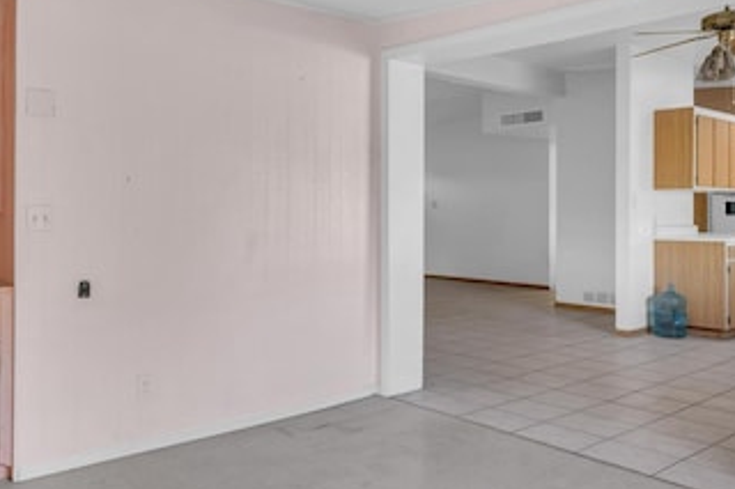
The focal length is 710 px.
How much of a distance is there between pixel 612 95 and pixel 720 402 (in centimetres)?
449

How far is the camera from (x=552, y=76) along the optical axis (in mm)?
8417

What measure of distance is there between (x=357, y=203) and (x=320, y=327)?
0.86 meters

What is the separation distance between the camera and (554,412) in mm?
4591

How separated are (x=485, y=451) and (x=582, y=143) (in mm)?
5602

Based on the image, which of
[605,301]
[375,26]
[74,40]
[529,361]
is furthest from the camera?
[605,301]

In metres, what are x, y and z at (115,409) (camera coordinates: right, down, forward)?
(-1.29, 0.84, 3.58)

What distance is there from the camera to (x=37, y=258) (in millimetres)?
3254

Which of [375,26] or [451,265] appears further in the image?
[451,265]

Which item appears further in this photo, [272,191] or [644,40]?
[644,40]

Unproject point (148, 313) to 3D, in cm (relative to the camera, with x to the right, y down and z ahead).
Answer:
(-116, 36, 368)

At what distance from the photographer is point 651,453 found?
3.92 metres

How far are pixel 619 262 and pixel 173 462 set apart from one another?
5080 millimetres

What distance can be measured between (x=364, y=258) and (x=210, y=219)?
127 centimetres

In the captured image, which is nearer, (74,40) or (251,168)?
(74,40)

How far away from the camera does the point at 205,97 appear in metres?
3.85

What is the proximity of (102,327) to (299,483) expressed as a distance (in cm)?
124

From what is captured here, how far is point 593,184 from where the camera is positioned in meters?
8.53

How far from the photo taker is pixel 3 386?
3.22 meters

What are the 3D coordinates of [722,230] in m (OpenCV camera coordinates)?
(4.22, -0.19, 8.94)

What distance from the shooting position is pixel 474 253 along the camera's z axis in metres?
11.8

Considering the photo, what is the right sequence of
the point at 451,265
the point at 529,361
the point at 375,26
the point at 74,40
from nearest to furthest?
the point at 74,40, the point at 375,26, the point at 529,361, the point at 451,265

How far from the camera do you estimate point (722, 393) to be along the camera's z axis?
5105 millimetres
